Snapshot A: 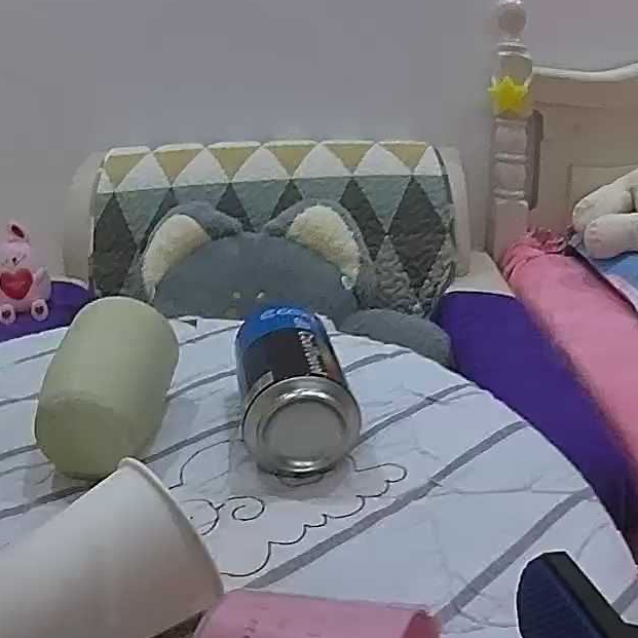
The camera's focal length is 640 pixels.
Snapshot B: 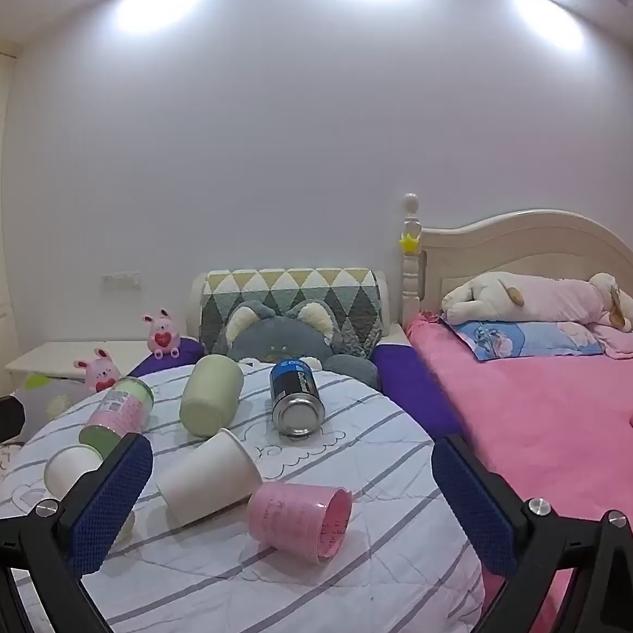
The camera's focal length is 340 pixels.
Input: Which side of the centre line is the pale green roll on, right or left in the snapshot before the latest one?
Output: Left
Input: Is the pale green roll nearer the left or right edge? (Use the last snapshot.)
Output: Left
